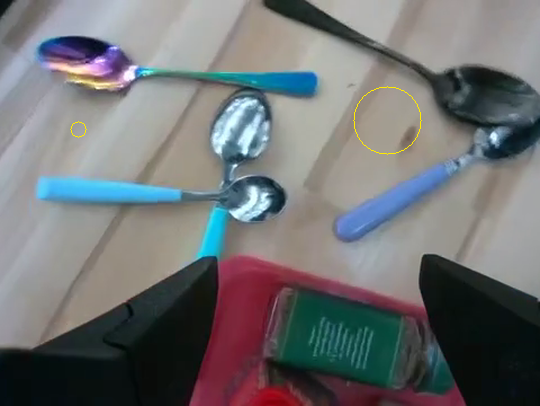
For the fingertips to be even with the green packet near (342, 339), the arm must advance 0.06 m.
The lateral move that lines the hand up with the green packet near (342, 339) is 0.02 m to the right.
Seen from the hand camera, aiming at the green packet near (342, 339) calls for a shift down.
